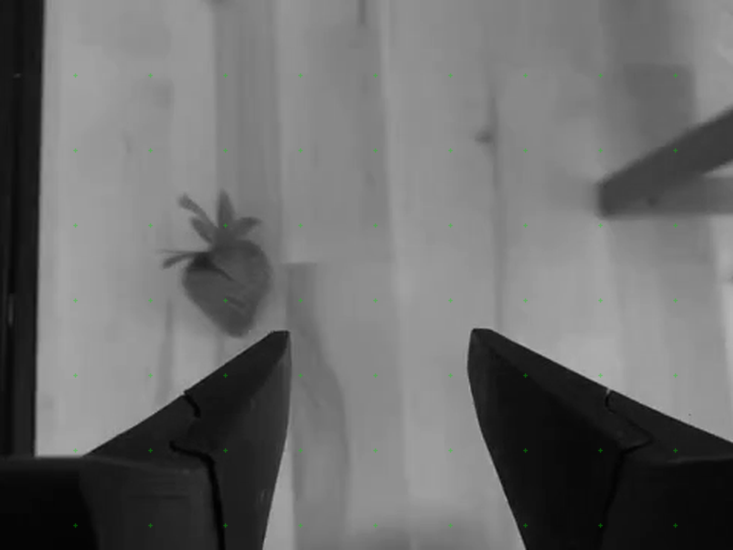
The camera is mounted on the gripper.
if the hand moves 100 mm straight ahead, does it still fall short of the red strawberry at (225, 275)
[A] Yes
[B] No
B
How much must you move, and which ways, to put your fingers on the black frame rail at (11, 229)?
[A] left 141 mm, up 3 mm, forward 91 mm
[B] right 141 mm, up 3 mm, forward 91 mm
A
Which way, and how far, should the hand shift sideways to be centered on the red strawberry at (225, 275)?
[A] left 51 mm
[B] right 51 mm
A
